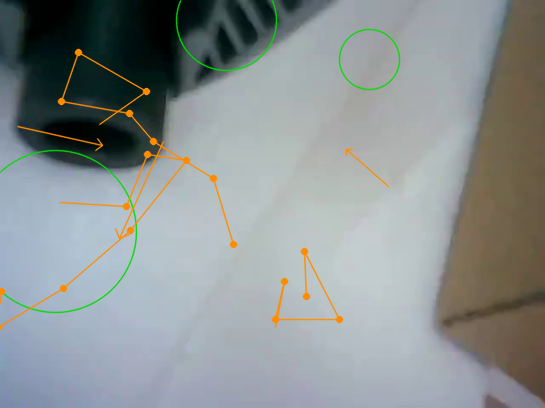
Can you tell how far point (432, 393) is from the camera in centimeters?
Approximately 13.4 cm.
